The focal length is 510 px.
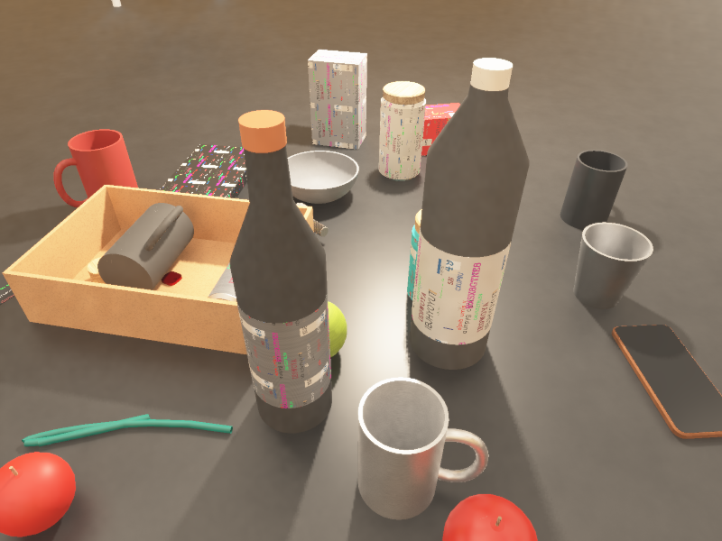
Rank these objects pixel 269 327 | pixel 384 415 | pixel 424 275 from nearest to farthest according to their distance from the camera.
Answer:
pixel 269 327 < pixel 384 415 < pixel 424 275

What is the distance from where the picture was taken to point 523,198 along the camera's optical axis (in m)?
0.840

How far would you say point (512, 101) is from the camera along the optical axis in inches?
46.31

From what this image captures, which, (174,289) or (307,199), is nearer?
(174,289)

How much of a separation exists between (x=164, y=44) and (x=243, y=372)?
4.300 ft

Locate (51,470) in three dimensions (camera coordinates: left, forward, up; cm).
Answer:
(24.8, 41.0, -16.0)

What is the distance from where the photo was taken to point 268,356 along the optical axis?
42.8 cm

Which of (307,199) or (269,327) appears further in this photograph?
(307,199)

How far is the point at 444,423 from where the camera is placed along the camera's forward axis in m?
0.389

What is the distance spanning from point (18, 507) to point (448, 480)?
33.8cm

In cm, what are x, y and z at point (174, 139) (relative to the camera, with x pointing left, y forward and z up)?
(36.7, 100.6, 25.8)

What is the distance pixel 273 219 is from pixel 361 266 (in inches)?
13.42

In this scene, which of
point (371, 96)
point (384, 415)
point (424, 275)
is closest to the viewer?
point (384, 415)

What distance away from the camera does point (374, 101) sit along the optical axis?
3.838 ft

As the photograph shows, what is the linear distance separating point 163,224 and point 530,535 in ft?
1.622

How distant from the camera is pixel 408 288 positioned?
64.0cm

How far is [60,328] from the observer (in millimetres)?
603

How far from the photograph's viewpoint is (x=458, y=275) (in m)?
0.476

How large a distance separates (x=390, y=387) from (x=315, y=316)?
8.6 cm

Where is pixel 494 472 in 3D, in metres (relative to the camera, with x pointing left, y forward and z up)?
(-0.121, 0.466, -0.184)

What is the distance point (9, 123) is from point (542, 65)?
1.288m

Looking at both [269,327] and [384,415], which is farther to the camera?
[384,415]

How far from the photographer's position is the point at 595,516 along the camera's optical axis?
0.435m
